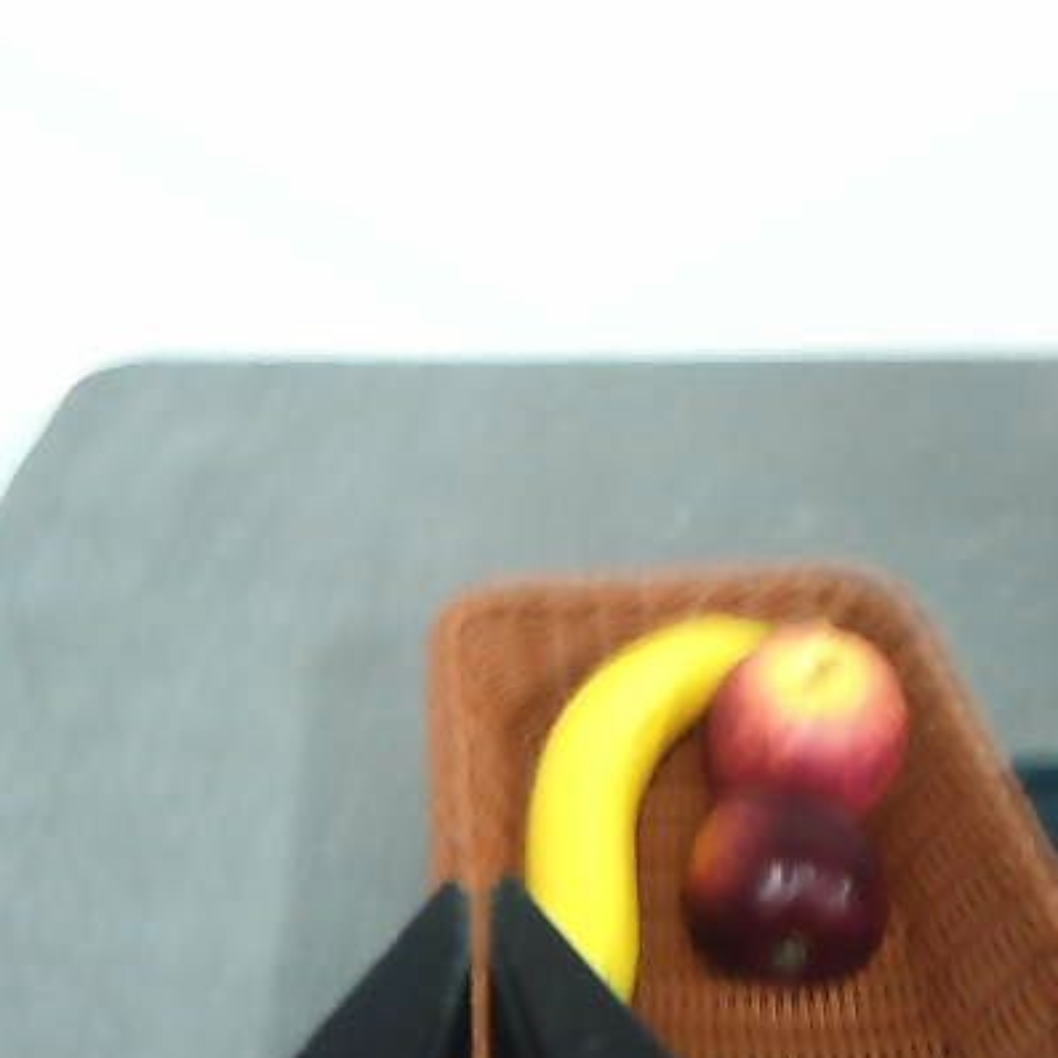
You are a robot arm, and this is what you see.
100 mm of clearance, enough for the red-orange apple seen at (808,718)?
Yes

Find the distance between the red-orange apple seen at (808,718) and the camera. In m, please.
0.420 m

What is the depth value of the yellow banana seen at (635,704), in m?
0.455 m

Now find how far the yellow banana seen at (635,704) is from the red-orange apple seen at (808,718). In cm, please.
6.6 cm

